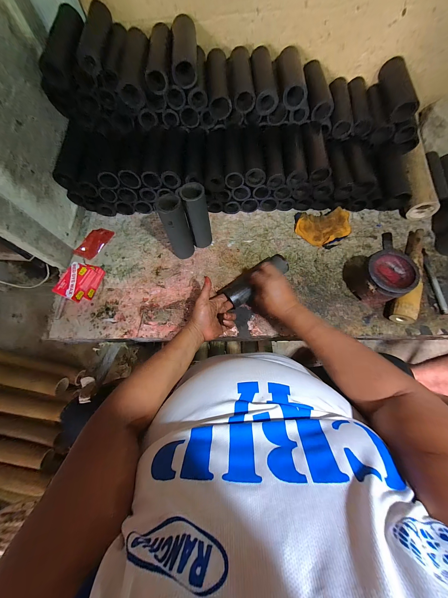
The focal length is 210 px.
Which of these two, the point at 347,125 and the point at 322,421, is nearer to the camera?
the point at 322,421

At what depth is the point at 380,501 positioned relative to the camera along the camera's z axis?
18.0cm

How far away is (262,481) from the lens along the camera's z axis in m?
0.214

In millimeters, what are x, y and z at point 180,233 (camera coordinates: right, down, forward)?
(-106, -162, 525)

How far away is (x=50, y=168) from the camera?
1.847 feet

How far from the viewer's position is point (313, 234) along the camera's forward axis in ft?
2.030

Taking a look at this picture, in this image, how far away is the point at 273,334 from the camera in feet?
1.745

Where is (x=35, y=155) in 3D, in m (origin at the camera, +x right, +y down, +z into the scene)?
(-0.455, -0.347, 0.515)

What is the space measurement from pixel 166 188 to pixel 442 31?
0.833m

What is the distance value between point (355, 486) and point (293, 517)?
0.065 metres

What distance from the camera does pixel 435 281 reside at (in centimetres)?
55.8

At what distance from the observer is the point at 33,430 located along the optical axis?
0.965 m

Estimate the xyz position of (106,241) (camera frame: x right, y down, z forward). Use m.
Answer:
(-0.359, -0.175, 0.650)

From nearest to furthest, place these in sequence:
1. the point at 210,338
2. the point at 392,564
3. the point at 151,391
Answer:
the point at 392,564
the point at 151,391
the point at 210,338

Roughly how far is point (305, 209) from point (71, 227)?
0.709 m

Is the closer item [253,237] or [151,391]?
[151,391]

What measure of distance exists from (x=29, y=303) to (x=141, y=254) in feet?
3.092

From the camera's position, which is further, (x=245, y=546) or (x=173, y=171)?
(x=173, y=171)

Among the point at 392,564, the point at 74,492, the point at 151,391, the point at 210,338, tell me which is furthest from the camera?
the point at 210,338

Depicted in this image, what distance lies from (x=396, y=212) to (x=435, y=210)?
8.5cm

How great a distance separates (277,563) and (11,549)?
242 millimetres

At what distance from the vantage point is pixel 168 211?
1.529ft

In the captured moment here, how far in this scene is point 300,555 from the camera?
160mm
